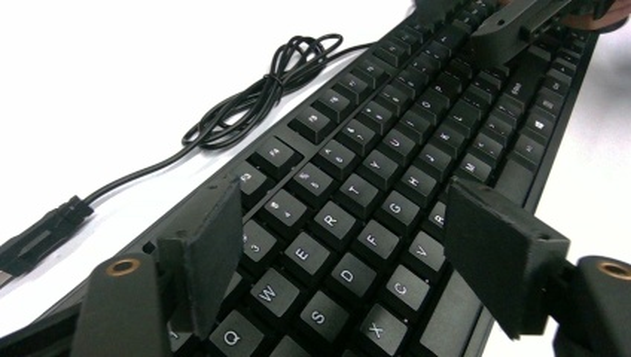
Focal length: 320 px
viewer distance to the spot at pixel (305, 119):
16.3 cm
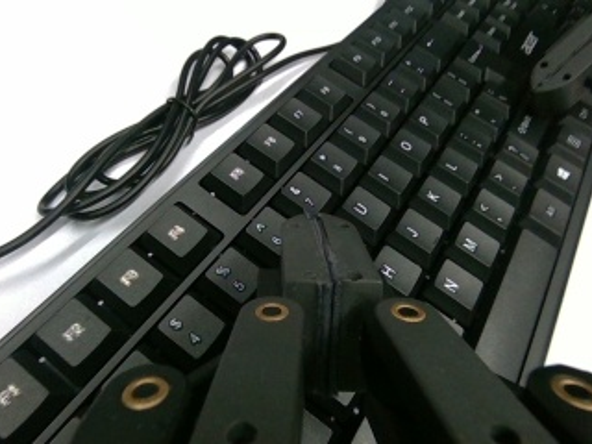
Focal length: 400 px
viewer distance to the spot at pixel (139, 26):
19.8 cm
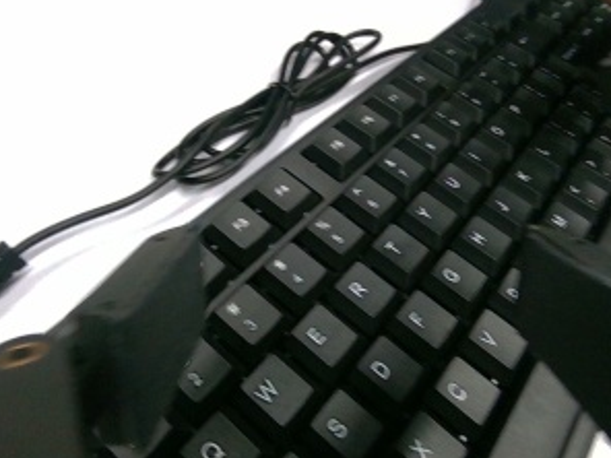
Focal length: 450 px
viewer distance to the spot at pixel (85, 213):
15.0 cm
